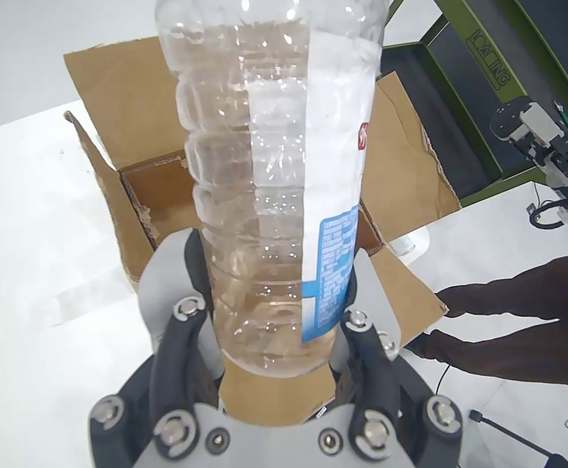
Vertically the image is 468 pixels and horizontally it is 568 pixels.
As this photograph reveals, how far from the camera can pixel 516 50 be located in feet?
2.615

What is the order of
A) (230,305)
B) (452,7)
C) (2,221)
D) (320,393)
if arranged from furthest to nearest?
1. (452,7)
2. (2,221)
3. (320,393)
4. (230,305)

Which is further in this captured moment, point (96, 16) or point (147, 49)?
point (96, 16)

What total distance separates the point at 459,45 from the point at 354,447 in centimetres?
141.1

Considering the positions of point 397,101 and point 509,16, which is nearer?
point 397,101

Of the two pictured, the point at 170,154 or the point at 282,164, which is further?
the point at 170,154

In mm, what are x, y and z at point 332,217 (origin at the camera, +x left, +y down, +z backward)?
(-16, -5, -90)

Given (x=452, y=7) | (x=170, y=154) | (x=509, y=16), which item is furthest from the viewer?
(x=509, y=16)

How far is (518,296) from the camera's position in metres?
0.823

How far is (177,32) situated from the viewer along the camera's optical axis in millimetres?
76

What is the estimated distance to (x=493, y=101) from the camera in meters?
1.001

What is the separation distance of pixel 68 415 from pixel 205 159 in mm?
491

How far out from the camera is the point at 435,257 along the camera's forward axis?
145.7 cm

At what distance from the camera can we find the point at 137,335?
406mm

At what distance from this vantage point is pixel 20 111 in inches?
38.60

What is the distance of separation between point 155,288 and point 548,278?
3.406 ft

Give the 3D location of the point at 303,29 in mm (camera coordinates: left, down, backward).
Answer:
(-5, -53, -70)

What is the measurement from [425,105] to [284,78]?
4.036 ft

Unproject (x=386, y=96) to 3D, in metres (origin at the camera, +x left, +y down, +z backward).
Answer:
(-0.151, -0.204, -0.404)

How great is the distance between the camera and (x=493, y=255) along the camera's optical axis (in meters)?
1.607

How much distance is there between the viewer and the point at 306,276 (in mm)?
94

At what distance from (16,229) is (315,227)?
1.740 ft

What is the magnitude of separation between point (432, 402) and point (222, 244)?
81 mm
